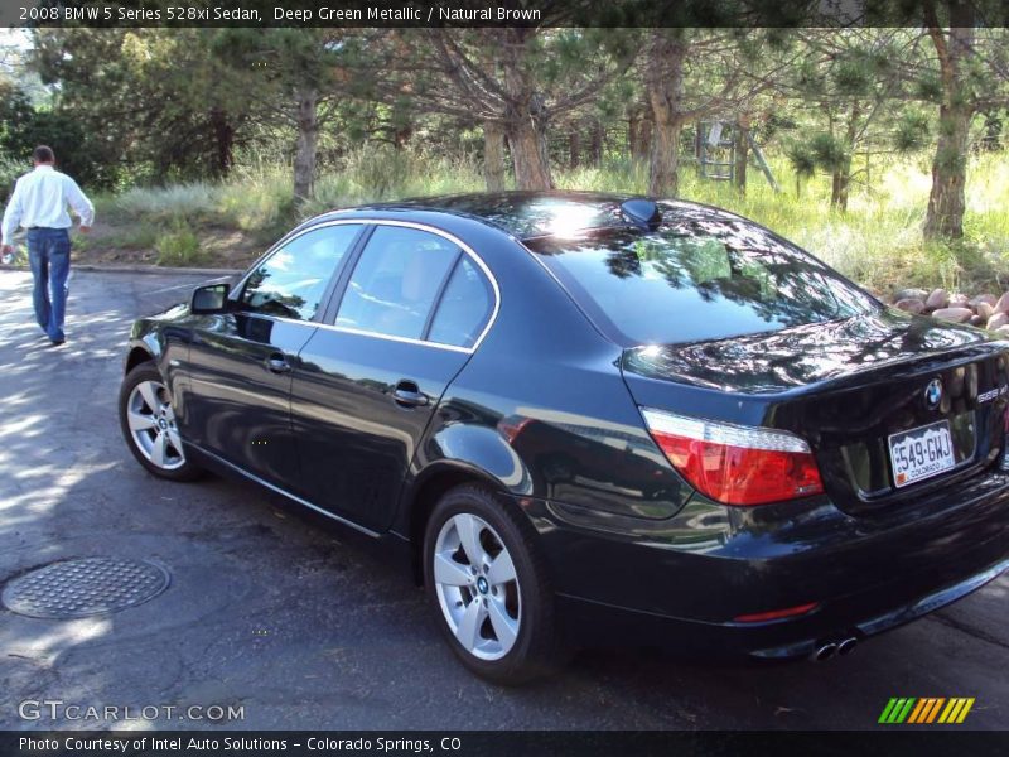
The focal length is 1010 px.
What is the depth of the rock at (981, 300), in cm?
835.2
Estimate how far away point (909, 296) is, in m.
8.859
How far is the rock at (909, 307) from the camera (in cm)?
843.0
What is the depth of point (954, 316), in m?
8.055
